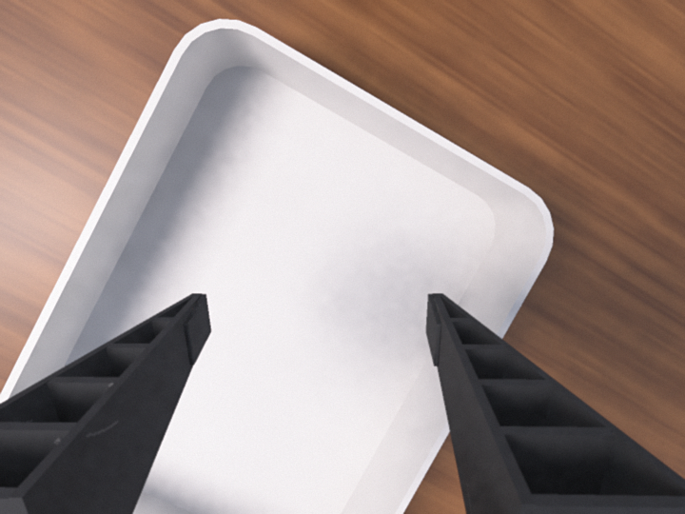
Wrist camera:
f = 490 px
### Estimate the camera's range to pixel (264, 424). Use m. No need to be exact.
0.25m

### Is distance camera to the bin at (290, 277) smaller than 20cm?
no

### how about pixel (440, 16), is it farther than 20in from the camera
no

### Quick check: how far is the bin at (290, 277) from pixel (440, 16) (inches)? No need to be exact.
6in

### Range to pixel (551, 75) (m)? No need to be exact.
0.25m

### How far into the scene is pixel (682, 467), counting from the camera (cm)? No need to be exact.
28cm

